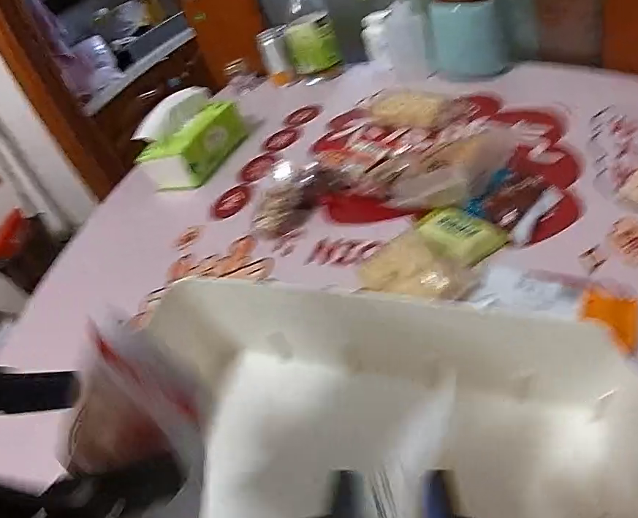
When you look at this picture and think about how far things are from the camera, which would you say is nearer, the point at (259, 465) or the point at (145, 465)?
point at (145, 465)
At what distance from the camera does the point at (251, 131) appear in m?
0.679
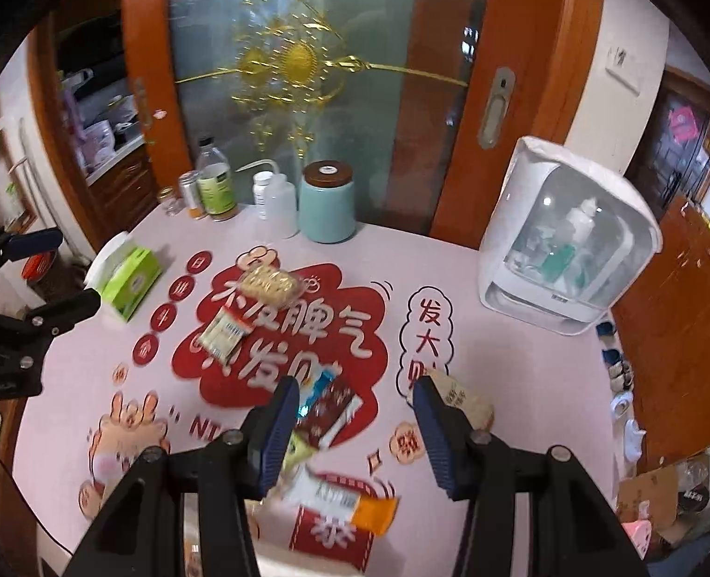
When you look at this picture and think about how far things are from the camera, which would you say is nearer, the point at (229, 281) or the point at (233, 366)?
point at (233, 366)
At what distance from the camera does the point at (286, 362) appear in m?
0.389
